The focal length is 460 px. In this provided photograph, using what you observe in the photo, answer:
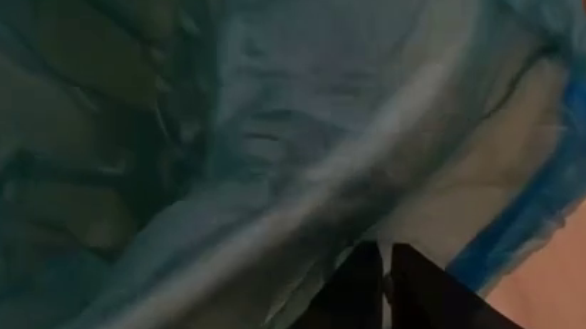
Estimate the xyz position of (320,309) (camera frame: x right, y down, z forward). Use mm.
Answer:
(4, 23, 70)

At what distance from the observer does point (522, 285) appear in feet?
1.089

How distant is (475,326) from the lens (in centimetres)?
6.2

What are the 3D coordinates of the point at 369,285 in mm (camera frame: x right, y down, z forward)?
(14, 21, 79)

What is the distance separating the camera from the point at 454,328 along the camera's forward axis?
62 millimetres

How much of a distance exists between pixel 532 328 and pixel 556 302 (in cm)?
2.8

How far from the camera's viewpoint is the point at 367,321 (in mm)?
67

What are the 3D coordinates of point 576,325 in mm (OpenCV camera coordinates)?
(205, 116, 305)

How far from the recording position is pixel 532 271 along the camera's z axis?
0.336 metres

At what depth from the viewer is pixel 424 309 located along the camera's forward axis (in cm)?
6.9

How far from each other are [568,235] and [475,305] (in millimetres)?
334

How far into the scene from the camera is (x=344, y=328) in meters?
0.064

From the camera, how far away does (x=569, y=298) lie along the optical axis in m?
0.317

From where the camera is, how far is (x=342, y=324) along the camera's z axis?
0.065m
